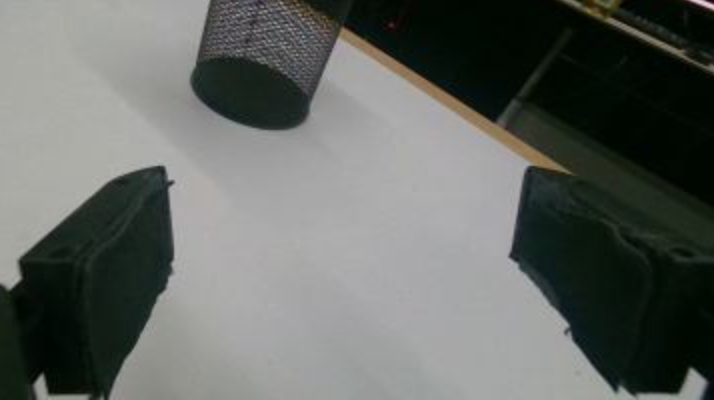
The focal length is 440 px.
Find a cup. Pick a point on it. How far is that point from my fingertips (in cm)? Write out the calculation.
Where the fingertips would meet: at (341, 193), depth ≈ 11.2 cm
Cup: at (275, 41), depth ≈ 24.0 cm
Ahead = object depth - fingertip depth = 24.0 - 11.2 = 12.8 cm
Right of the fingertips ≈ -2.6 cm
Down from the fingertips ≈ -7.5 cm
Total distance = √(ahead² + right² + down²) = √(12.8² + (-2.6)² + (-7.5)²) = 15.1 cm
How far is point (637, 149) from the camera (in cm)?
143.2
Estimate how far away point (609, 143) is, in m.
1.475
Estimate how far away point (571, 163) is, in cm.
150.9
